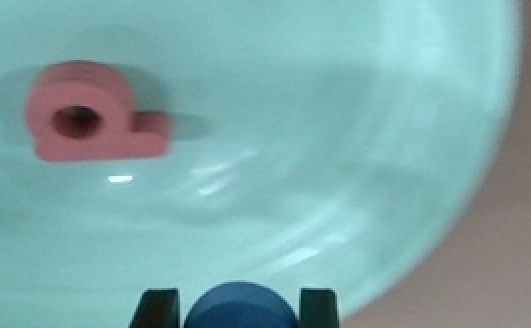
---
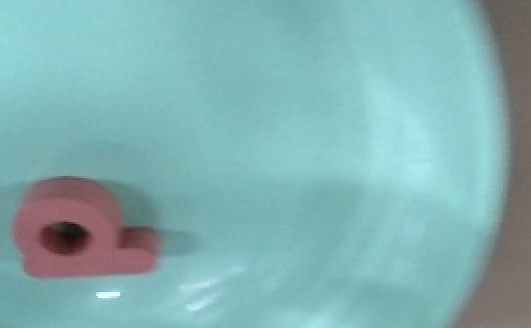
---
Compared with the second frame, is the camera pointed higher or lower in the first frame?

lower

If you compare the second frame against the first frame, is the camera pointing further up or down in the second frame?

up

